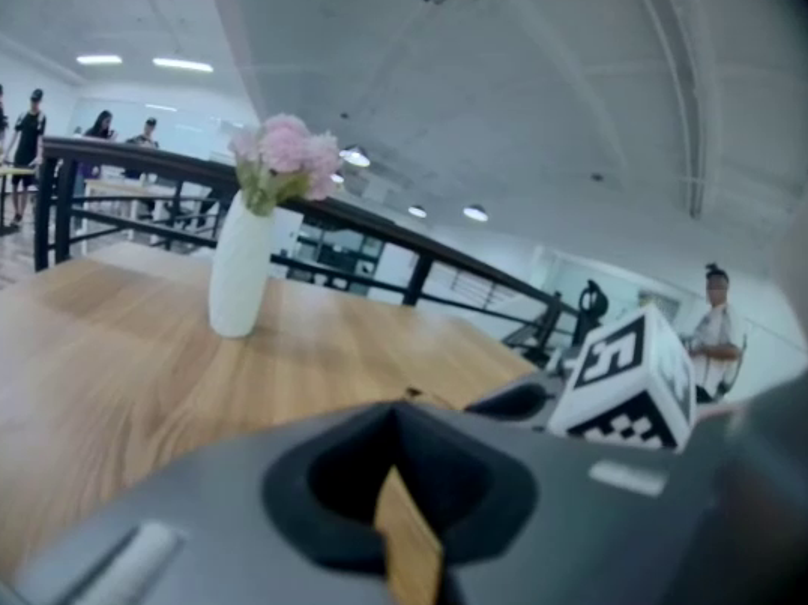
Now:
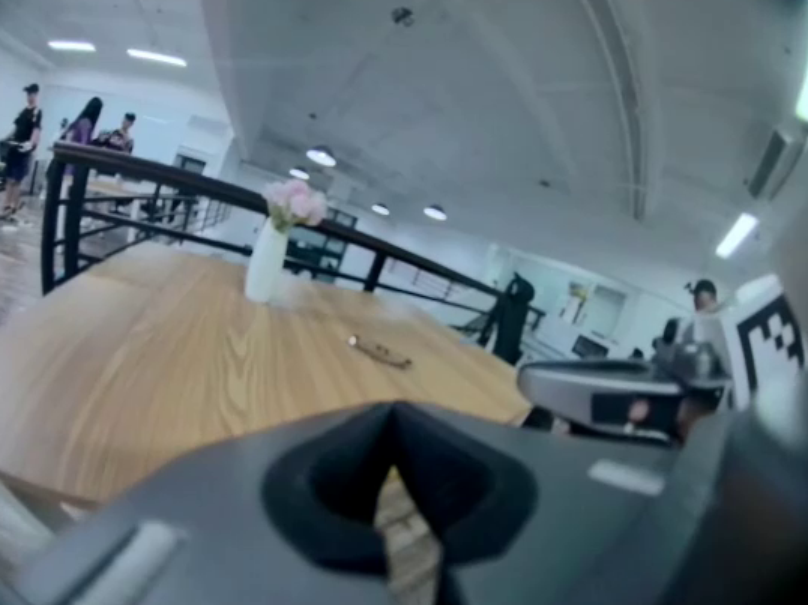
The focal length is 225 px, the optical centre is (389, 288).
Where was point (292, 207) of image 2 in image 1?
[267, 159]
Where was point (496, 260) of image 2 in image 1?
[541, 264]
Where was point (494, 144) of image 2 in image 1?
[539, 137]
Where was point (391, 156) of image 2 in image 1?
[427, 155]
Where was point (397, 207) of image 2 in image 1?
[435, 209]
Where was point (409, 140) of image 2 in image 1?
[446, 136]
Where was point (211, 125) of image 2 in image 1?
[241, 130]
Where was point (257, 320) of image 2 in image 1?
[205, 382]
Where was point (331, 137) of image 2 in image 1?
[364, 137]
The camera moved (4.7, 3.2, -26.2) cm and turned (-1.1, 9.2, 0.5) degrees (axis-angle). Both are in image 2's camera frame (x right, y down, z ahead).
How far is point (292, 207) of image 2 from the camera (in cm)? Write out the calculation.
In image 1: (267, 159)
Lens distortion: too large to triangulate
Estimated depth ≈ 42.3 cm
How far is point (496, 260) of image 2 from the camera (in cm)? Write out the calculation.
In image 1: (541, 264)
Lens distortion: too large to triangulate
Estimated depth ≈ 569.2 cm
